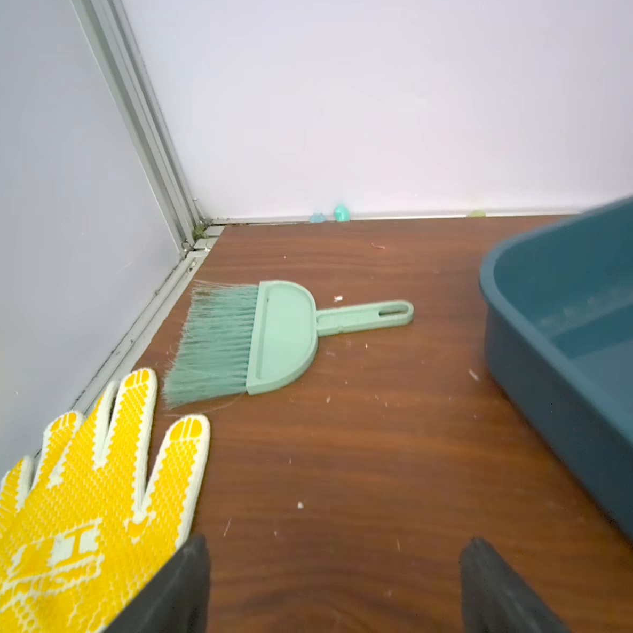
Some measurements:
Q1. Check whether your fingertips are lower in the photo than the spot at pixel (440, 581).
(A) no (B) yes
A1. (A)

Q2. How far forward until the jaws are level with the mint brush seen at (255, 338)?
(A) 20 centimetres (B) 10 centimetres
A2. (A)

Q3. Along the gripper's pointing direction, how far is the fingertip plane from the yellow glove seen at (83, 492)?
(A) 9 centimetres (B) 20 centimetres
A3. (A)

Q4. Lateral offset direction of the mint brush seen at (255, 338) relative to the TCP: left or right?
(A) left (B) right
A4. (A)

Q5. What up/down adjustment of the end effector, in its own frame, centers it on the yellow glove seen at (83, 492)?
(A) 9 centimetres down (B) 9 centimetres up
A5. (A)

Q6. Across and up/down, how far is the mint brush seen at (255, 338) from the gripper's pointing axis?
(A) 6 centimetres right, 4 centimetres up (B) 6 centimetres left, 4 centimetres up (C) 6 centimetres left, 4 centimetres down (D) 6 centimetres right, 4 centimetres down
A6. (C)

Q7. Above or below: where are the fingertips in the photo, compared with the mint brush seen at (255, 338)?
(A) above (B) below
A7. (B)

